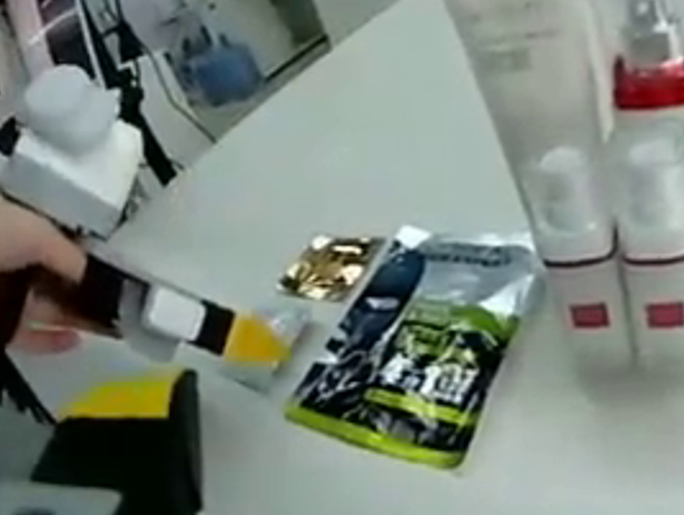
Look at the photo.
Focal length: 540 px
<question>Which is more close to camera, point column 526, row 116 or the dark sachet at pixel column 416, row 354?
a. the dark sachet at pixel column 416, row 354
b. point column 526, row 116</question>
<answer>b</answer>
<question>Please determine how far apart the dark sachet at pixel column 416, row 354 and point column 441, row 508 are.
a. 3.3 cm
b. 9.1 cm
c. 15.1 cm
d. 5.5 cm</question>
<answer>b</answer>
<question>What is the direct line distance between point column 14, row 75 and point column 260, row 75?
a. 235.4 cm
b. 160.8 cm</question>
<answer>a</answer>
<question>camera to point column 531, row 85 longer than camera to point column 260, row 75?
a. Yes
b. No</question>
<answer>b</answer>
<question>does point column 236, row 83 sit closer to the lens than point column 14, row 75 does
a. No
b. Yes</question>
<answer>a</answer>
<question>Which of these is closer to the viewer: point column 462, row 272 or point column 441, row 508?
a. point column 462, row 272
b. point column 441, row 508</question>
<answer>b</answer>
